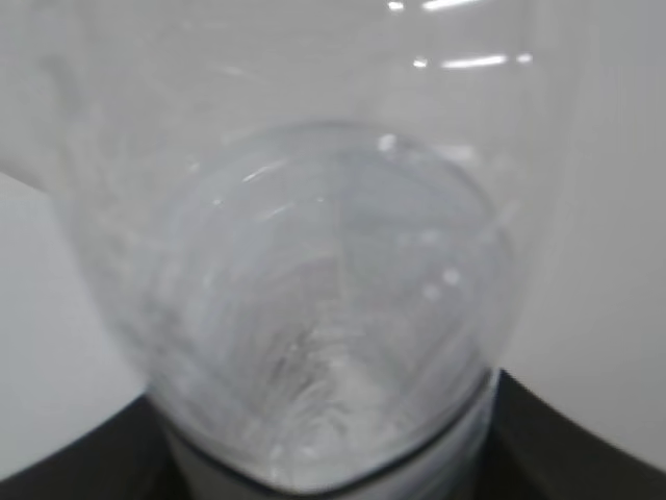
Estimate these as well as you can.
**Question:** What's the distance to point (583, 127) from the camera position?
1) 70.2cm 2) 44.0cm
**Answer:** 2

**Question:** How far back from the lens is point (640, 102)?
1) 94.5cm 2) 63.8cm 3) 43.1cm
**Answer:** 3

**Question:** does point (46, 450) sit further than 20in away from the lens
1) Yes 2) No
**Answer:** 2

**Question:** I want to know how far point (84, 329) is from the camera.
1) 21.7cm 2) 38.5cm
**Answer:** 2

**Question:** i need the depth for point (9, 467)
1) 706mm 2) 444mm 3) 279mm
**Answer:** 3

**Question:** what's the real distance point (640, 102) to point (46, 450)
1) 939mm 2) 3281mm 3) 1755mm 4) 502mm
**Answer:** 4

